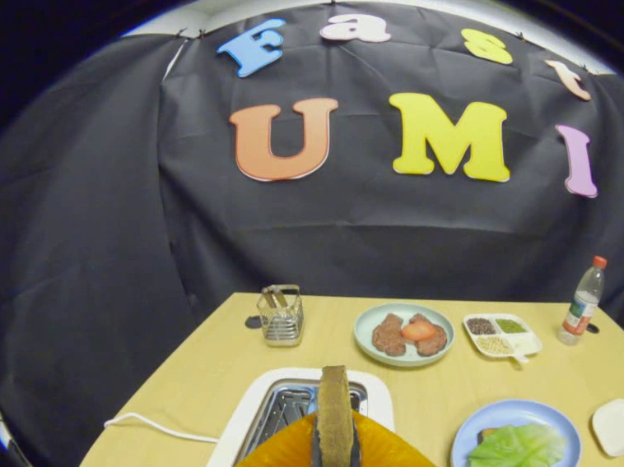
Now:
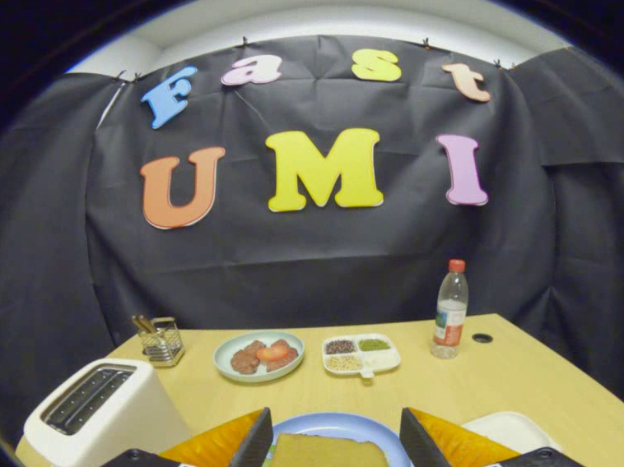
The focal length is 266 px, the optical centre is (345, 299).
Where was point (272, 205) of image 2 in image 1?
[396, 166]
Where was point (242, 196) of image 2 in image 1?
[360, 153]
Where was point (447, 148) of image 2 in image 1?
[565, 138]
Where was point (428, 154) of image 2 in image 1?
[547, 141]
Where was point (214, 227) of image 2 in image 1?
[327, 182]
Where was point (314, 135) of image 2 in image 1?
[442, 101]
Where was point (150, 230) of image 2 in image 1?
[245, 182]
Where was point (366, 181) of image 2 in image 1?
[495, 156]
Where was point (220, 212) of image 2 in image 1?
[334, 167]
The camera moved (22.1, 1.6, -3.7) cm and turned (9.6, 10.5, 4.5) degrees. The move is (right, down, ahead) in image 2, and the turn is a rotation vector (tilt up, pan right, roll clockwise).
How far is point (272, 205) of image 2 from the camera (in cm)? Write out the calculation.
Same point in image 1: (396, 166)
Lens distortion: too large to triangulate
Estimated depth ≈ 73.9 cm
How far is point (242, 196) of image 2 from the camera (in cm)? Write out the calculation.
Same point in image 1: (360, 153)
Lens distortion: too large to triangulate
Estimated depth ≈ 71.9 cm
